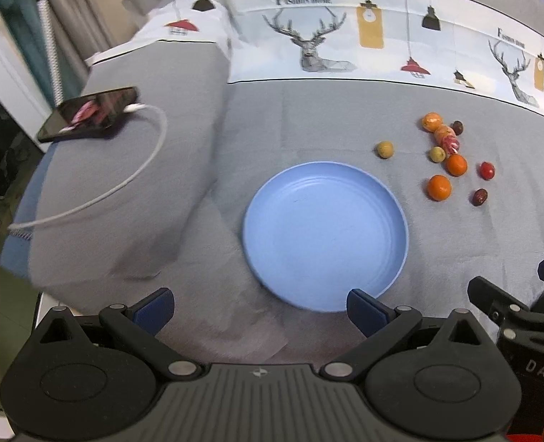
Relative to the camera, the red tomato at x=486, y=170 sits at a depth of 330 millimeters.
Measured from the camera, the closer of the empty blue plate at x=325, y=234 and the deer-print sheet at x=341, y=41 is the empty blue plate.
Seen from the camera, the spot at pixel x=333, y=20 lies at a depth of 478 millimeters.
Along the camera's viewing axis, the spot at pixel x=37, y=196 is 200 millimeters out.
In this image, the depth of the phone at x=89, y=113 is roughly 243 millimeters.
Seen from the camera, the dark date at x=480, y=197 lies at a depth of 310 millimeters.
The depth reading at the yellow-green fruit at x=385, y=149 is 369 millimeters.
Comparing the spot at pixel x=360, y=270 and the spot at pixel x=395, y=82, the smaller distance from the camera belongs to the spot at pixel x=360, y=270.
